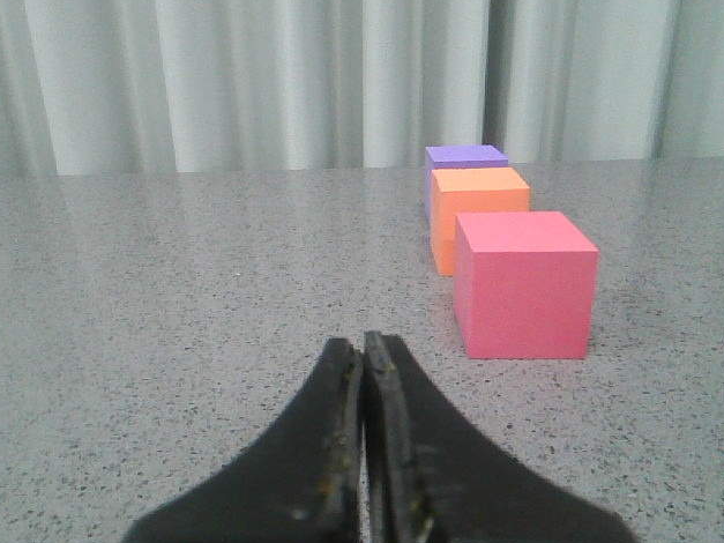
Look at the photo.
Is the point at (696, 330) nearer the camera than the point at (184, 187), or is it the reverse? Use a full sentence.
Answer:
Between the point at (696, 330) and the point at (184, 187), the one closer to the camera is the point at (696, 330).
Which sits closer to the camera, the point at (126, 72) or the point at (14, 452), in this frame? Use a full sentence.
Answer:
Weighing the point at (126, 72) against the point at (14, 452) for camera distance, the nearer is the point at (14, 452).
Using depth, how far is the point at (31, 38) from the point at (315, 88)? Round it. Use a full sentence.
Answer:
Going straight from the point at (31, 38) to the point at (315, 88) covers 0.32 m.
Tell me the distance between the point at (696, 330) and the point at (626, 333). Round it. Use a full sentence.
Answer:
The distance of the point at (696, 330) from the point at (626, 333) is about 0.04 m.
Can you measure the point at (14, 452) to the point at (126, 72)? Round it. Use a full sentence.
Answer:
Taking depth into account, the point at (14, 452) and the point at (126, 72) are 0.55 m apart.
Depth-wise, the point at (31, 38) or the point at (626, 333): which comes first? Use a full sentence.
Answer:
Comparing the point at (31, 38) and the point at (626, 333), the smaller distance from the camera belongs to the point at (626, 333).
